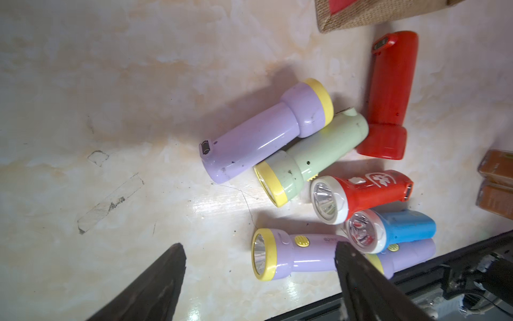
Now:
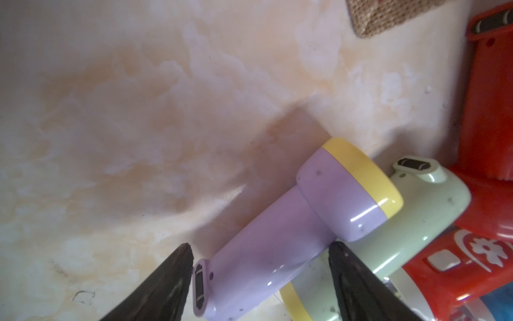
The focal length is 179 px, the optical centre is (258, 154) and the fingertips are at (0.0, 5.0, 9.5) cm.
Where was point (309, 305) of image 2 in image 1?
[275, 168]
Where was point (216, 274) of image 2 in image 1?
[219, 142]
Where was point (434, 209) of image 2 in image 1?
[349, 127]
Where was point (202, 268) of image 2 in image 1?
[208, 141]
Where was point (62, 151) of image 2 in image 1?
[135, 34]
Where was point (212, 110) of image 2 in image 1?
[236, 43]
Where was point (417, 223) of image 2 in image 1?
[340, 133]
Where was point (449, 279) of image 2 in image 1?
[358, 188]
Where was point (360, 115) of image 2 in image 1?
[317, 77]
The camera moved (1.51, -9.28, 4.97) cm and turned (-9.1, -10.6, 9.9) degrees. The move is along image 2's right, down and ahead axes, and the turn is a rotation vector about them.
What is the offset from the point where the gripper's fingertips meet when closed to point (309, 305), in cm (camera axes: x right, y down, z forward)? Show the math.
Same point in image 1: (275, 168)
Lens distortion: small
Corrected for the turn = (275, 168) rotated by (9.1, 10.6, -9.9) degrees = (309, 133)
Disparity in y = 133 - 305 = -172 px
Pixels from centre = 133 - 154 = -21 px
Depth = (focal length × move down - pixels from centre × move ahead) / disparity = (179 × (-9.28) - (-21) × 4.97) / (-172) = (-1661.12 - (-104.37)) / (-172) = -1556.75 / (-172) = 9.1 cm
Right of the camera ≈ 2.6 cm
Down from the camera ≈ 7.2 cm
Offset = (right, down, depth) - fingertips = (2.6, 7.2, 9.1) - (0.0, 5.0, 9.5) = (2.6, 2.2, -0.4) cm
Between the fingers? maybe
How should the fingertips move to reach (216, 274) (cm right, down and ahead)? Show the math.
Same point in image 1: (219, 142)
Lens distortion: small
Corrected for the turn = (219, 142) rotated by (9.1, 10.6, -9.9) degrees = (248, 118)
Disparity in y = 118 - 274 = -156 px
Pixels from centre = 118 - 154 = -36 px
Depth = (focal length × move down - pixels from centre × move ahead) / disparity = (179 × (-9.28) - (-36) × 4.97) / (-156) = (-1661.12 - (-178.92)) / (-156) = -1482.2 / (-156) = 9.5 cm
Right of the camera ≈ -2.2 cm
Down from the camera ≈ 6.0 cm
Offset = (right, down, depth) - fingertips = (-2.2, 6.0, 9.5) - (0.0, 5.0, 9.5) = (-2.2, 1.0, 0.0) cm
Between the fingers? maybe
